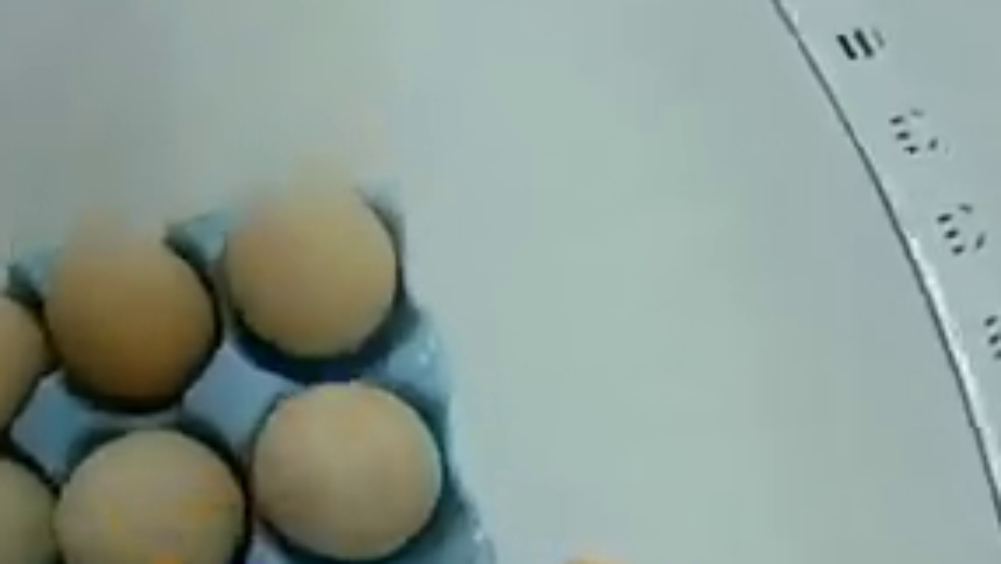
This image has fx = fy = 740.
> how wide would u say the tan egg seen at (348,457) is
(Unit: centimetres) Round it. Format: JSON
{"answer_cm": 4}
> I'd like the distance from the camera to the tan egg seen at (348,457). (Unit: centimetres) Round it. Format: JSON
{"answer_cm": 14}
